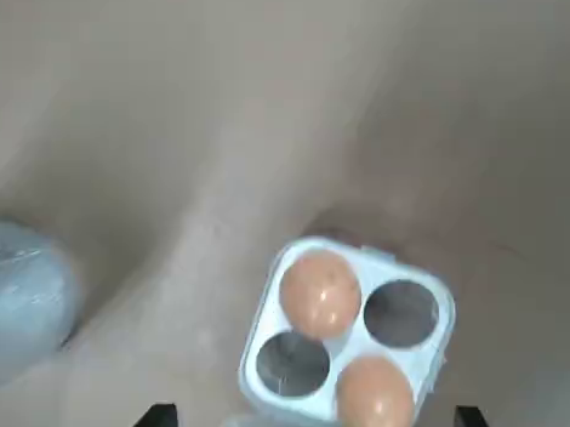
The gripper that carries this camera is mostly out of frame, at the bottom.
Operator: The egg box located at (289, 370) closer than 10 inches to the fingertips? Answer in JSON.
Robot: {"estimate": true}
